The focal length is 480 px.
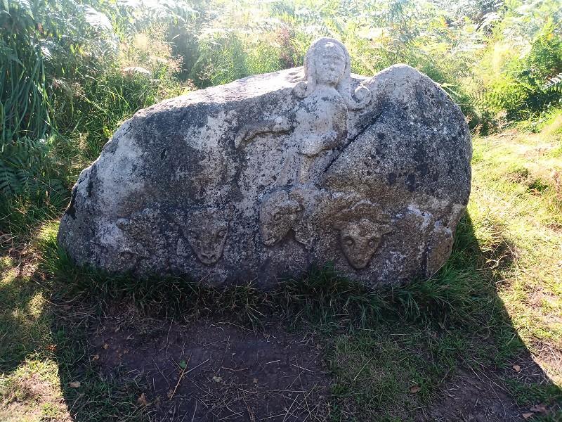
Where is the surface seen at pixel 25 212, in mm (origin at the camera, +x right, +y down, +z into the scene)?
(-1993, 14, 3729)

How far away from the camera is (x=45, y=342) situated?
9.39 feet

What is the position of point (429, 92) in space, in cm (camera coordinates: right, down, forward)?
(95, -75, 305)

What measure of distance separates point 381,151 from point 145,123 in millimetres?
1465

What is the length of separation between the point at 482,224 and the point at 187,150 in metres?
2.45

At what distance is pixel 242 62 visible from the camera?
5.89 meters

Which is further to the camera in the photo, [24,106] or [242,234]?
[24,106]

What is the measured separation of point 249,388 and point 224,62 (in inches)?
167

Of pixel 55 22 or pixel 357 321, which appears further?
pixel 55 22

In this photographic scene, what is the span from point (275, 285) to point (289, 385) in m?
0.64

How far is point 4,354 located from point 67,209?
0.93 metres

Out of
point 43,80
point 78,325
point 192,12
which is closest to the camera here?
point 78,325

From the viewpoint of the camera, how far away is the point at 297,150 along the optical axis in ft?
9.59

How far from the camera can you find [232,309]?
301 cm

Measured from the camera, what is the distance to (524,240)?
12.8 ft

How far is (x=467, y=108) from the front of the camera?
582 centimetres

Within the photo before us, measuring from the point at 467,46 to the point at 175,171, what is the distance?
16.2 feet

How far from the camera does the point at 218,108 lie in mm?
2893

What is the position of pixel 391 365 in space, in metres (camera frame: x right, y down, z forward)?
(0.65, 0.91, 2.82)

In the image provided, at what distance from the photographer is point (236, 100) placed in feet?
9.61

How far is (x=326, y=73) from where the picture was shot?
293 centimetres

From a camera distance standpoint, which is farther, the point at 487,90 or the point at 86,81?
the point at 487,90

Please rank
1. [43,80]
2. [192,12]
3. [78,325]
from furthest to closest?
[192,12], [43,80], [78,325]
